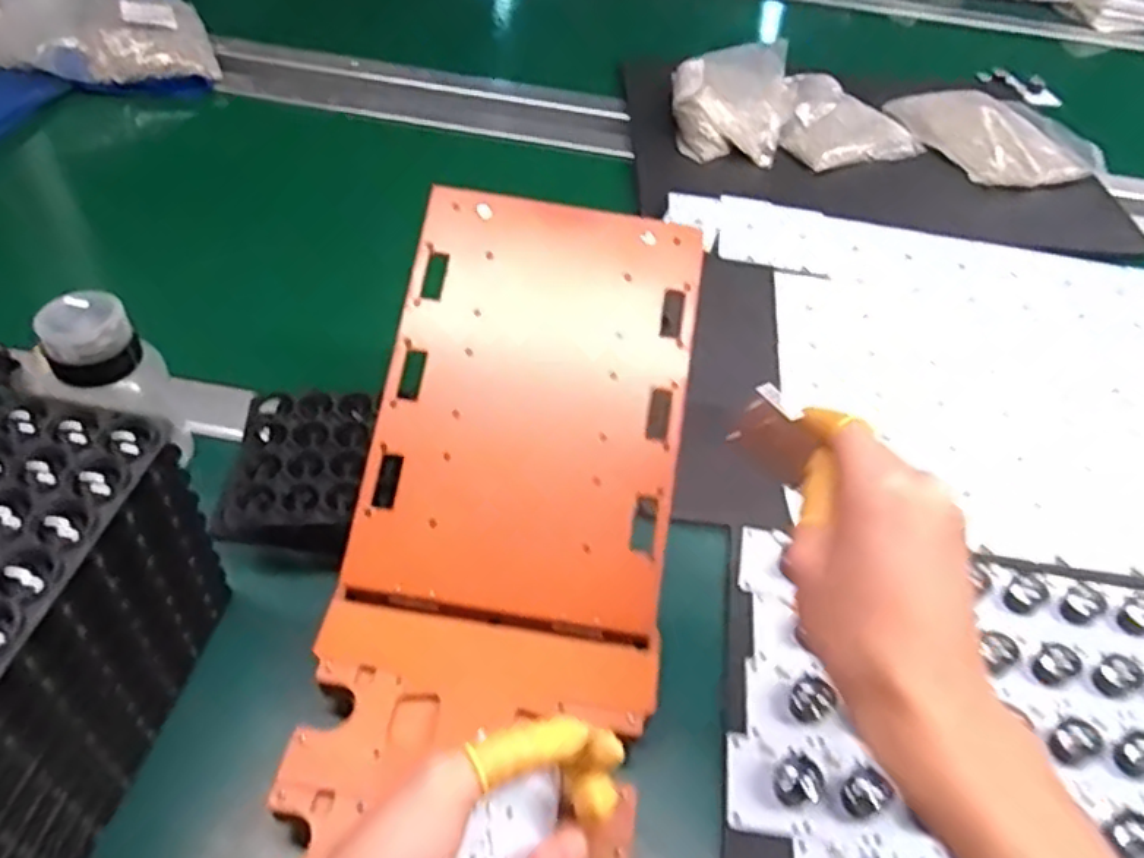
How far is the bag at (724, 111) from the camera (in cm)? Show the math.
Endpoints: (761, 43), (761, 168)
Actual size ~ 12.9 cm
Apparent size = 168 - 43 = 125 px
Focal length ~ 820 px
Distance = focal length * actual size / apparent size = 820 * 12.9 / 125 = 84.6 cm
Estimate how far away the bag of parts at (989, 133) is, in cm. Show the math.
Endpoints: (883, 105), (1095, 172)
Actual size ~ 23.8 cm
Apparent size = sqrt((1095 - 883)**2 + (172 - 105)**2) = 222 px
Distance = focal length * actual size / apparent size = 820 * 23.8 / 222 = 87.9 cm
